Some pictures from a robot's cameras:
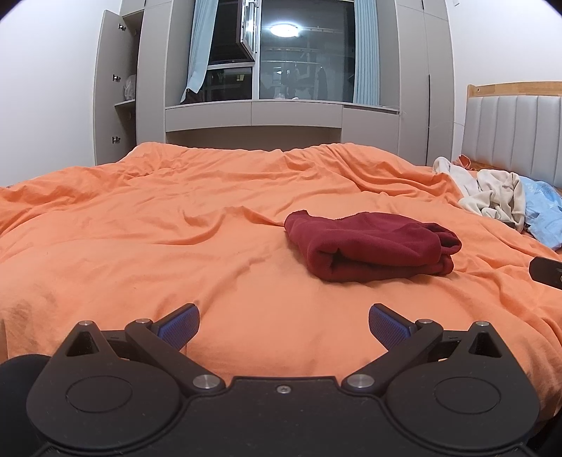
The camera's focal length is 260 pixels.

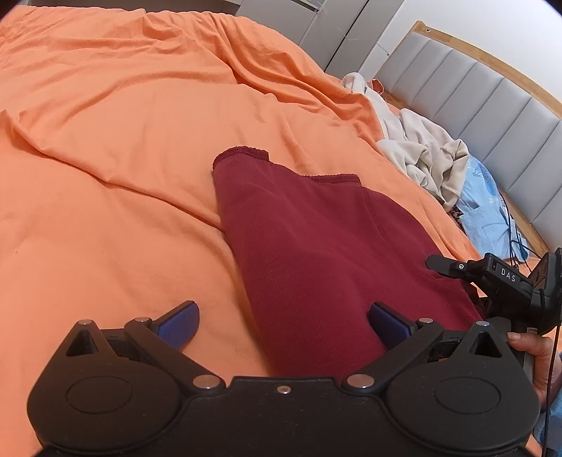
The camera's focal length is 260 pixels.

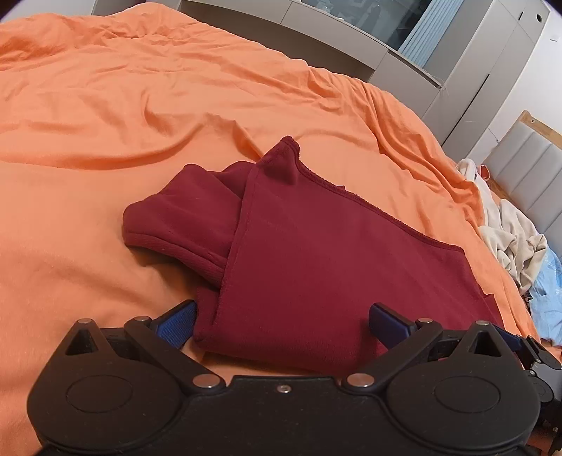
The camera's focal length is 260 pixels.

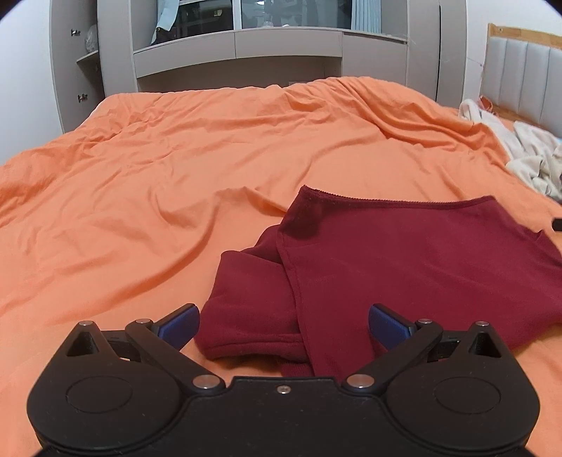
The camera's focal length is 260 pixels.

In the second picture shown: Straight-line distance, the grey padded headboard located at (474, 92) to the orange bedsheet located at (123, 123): 124.9 centimeters.
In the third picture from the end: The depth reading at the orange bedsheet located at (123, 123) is 23.4 centimeters.
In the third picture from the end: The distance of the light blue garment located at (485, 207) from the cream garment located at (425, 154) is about 19.8 centimeters.
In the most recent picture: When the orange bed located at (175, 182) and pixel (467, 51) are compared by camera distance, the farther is pixel (467, 51).
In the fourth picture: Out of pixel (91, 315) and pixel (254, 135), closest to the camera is pixel (91, 315).
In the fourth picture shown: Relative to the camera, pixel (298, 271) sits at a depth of 25.0 centimeters.
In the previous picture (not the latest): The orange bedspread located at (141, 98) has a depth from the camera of 32.9 centimeters.
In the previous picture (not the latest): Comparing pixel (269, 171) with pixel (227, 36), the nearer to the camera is pixel (269, 171).
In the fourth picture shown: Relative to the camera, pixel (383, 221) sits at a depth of 31.4 centimeters.
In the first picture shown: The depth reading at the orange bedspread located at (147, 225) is 53.9 centimeters.
